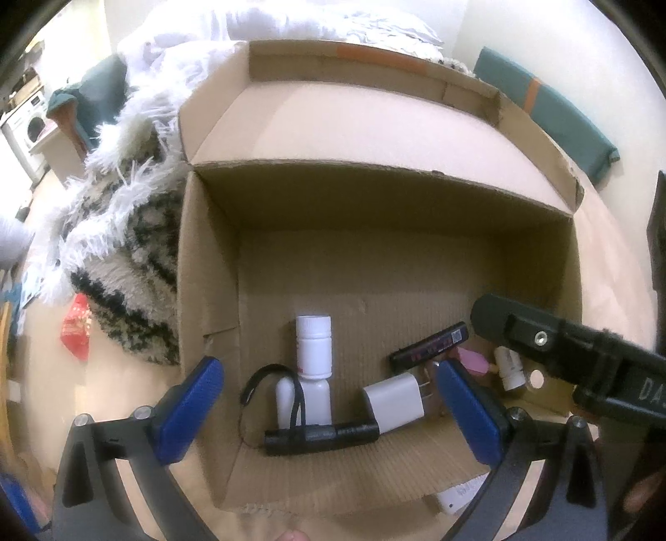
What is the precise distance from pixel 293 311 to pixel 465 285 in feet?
0.541

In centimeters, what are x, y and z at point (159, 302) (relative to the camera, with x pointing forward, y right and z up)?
(16.4, -13.0, -1.5)

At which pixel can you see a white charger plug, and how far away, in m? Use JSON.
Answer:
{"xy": [396, 402], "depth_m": 0.182}

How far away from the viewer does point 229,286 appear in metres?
0.175

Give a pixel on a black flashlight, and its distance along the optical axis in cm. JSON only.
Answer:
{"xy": [323, 435], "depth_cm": 16.4}

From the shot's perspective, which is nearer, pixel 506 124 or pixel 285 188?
pixel 285 188

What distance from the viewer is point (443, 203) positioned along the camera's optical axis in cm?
15.0

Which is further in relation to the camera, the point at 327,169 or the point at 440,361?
the point at 440,361

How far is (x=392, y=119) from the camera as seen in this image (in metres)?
0.151

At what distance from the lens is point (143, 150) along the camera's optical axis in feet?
0.479

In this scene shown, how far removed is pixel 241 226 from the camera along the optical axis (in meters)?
0.189

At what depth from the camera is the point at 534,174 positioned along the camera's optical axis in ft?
0.522

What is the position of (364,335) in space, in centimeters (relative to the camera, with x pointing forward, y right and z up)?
(20.9, 2.8, -4.4)

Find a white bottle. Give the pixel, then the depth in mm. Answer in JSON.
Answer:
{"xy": [314, 354], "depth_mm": 179}

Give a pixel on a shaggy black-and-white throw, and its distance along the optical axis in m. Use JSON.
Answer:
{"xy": [125, 233], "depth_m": 0.149}

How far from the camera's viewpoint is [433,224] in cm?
19.7

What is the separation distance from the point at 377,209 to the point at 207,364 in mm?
139

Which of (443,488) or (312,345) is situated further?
(312,345)

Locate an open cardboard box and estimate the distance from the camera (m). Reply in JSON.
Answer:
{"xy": [208, 291], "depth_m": 0.132}

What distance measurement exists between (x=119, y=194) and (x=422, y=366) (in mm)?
300

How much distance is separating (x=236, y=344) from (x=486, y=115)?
0.368m

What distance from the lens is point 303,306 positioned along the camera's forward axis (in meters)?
0.204
